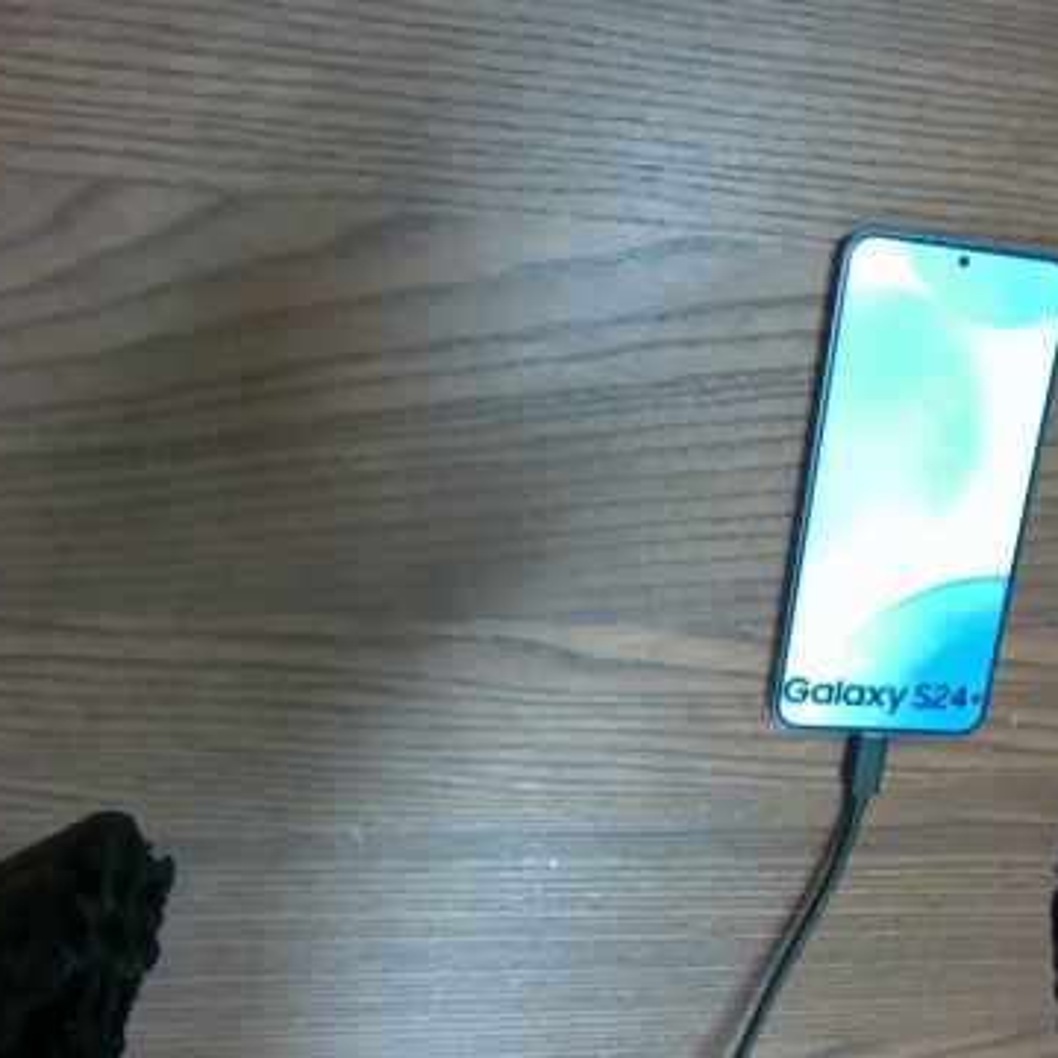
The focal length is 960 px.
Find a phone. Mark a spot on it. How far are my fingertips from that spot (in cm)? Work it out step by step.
Where the fingertips would meet: at (610, 868), depth ≈ 9.5 cm
Phone: at (947, 327), depth ≈ 29.0 cm
Ahead = object depth - fingertip depth = 29.0 - 9.5 = 19.5 cm
Right of the fingertips ≈ 10.0 cm
Down from the fingertips ≈ -9.6 cm
Total distance = √(ahead² + right² + down²) = √(19.5² + 10.0² + (-9.6)²) = 23.9 cm
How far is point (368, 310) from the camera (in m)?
0.271
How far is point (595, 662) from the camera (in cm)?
30.5
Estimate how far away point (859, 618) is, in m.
0.308
